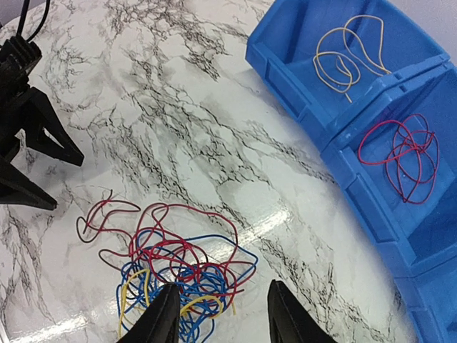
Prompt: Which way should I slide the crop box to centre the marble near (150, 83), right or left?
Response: left

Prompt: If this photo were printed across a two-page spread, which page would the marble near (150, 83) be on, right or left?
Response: left

